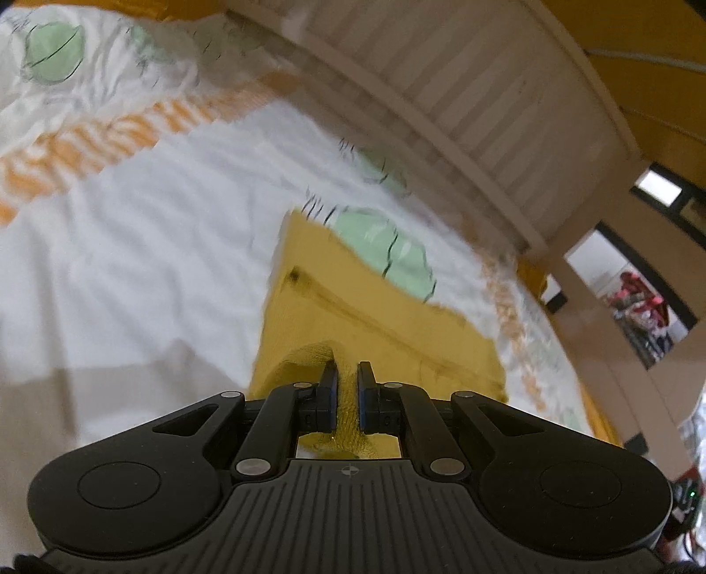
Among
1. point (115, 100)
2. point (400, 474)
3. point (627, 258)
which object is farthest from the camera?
point (627, 258)

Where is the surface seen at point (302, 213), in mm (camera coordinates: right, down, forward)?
(-68, -121, 469)

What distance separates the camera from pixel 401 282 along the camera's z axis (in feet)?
1.73

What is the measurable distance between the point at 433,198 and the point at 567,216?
821 millimetres

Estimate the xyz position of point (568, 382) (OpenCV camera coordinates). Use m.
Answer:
(0.644, 0.255, 0.783)

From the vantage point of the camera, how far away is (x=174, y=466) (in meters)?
0.06

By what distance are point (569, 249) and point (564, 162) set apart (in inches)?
16.05

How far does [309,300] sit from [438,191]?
101.9 centimetres

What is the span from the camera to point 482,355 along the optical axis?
0.50 metres

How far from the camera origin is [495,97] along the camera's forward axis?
1049mm

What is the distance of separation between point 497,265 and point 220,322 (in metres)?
1.00

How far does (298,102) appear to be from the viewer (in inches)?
33.87

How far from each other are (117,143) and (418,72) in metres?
1.13

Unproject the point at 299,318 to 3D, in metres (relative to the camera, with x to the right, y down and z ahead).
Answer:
(-0.047, 0.021, 0.306)

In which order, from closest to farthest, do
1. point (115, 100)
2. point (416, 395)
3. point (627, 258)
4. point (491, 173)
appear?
point (416, 395), point (115, 100), point (627, 258), point (491, 173)

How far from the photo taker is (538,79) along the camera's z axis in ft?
3.17

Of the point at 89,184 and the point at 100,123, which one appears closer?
the point at 89,184

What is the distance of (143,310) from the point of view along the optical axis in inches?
7.82

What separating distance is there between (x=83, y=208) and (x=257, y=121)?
51.3cm

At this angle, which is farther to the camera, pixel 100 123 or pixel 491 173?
pixel 491 173

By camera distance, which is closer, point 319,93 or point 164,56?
point 164,56

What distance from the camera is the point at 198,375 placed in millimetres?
199

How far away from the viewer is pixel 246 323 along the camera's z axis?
10.33 inches
